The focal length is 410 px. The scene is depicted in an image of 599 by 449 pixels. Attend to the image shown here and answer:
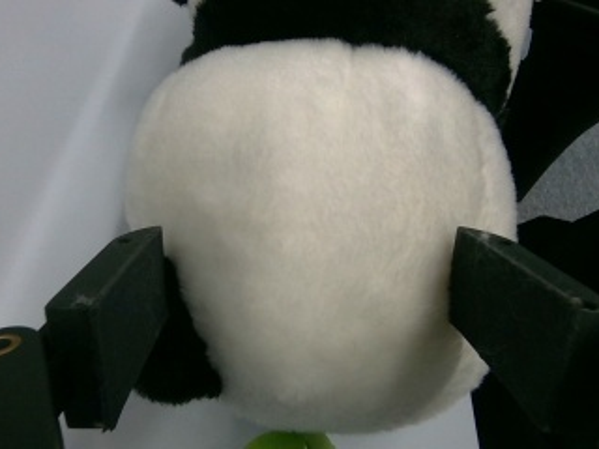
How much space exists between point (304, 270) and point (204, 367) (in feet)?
0.141

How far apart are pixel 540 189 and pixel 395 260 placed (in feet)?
4.360

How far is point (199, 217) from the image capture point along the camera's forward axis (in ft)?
0.356

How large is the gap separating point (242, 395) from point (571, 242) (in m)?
0.296

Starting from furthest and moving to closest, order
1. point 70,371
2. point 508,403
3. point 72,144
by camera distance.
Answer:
1. point 508,403
2. point 72,144
3. point 70,371

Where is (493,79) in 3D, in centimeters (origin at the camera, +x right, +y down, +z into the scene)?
(6.1, -4.6, 13.2)

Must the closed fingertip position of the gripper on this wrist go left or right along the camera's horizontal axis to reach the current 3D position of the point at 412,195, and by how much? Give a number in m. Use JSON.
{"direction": "right", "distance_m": 0.028}

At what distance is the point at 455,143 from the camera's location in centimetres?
11.6

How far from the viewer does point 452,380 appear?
0.367ft

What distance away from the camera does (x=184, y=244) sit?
0.111 metres

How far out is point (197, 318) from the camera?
103mm

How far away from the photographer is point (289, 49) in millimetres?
111

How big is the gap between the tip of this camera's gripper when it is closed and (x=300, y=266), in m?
0.012

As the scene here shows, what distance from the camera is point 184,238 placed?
112 millimetres

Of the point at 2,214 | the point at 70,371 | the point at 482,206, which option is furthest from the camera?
the point at 2,214

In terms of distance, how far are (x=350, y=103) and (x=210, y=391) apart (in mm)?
92

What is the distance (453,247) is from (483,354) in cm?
2.6

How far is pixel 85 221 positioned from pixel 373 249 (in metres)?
0.146

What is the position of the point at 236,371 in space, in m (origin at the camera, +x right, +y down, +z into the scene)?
(-0.018, 0.041, 0.113)

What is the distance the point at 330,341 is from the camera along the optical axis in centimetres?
10.7

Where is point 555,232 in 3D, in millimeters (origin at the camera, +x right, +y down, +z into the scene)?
(208, 7, 345)

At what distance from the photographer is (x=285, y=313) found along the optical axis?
0.104 meters

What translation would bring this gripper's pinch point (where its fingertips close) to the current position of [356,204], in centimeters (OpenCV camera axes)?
(1.3, -1.2, -1.0)

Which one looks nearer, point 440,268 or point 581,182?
point 440,268

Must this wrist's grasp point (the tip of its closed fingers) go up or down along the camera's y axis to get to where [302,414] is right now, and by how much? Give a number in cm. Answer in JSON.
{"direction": "down", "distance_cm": 4.5}

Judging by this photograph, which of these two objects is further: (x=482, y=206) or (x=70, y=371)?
(x=482, y=206)

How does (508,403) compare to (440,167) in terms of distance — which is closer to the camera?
(440,167)
